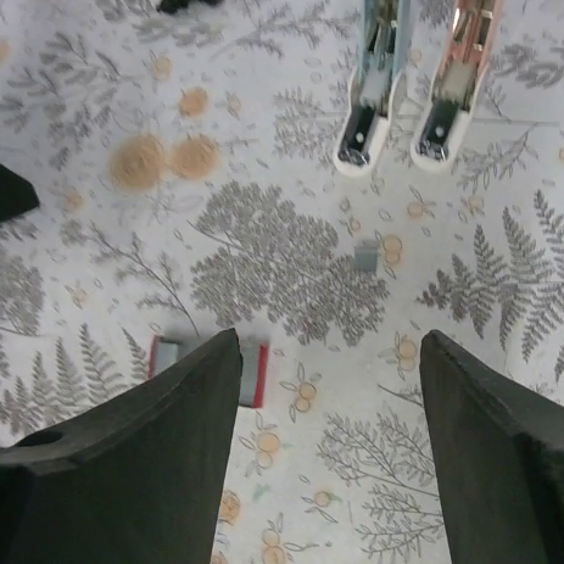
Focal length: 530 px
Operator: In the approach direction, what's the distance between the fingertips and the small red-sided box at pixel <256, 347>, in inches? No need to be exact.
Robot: approximately 3 in
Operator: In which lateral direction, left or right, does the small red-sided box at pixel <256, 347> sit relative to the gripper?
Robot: left
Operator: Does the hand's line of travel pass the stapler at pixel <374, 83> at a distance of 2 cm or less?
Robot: no
